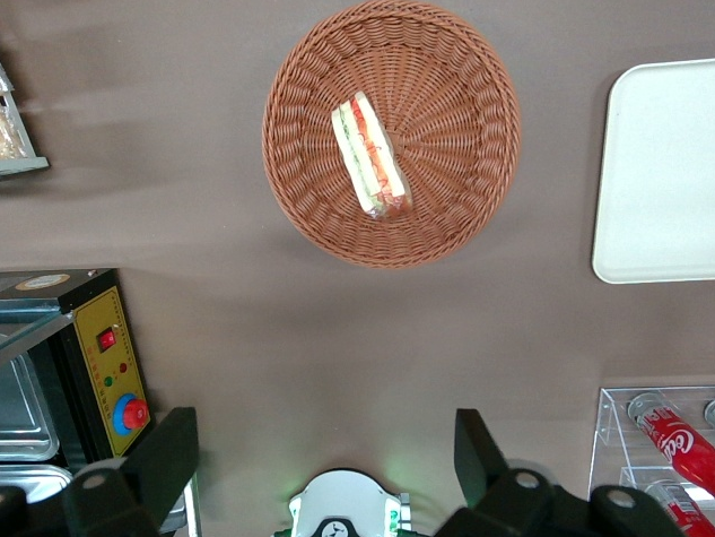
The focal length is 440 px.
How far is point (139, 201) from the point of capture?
0.601 m

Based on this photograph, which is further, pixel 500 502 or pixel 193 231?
pixel 193 231

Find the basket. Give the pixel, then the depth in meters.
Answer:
(450, 88), 0.512 meters

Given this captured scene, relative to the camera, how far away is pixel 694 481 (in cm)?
51.0

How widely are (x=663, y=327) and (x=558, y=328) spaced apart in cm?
14.2

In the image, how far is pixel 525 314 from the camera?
60.8 cm

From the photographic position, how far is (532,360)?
630mm

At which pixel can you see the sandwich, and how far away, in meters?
(371, 157), 0.462 meters

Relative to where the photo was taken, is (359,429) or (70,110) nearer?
(70,110)

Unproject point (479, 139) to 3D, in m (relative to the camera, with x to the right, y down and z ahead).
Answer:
(0.147, -0.155, 0.526)

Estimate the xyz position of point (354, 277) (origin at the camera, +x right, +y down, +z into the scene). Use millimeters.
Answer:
(-4, 13, 611)

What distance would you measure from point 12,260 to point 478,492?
0.759 m

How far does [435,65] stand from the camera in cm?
50.8

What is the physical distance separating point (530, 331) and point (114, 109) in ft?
2.071

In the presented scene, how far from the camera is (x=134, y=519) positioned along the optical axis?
0.085 m

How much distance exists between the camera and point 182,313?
65.1 centimetres

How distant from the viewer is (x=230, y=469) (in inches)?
29.10

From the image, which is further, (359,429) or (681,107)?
(359,429)

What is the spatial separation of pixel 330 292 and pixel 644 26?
0.489 meters
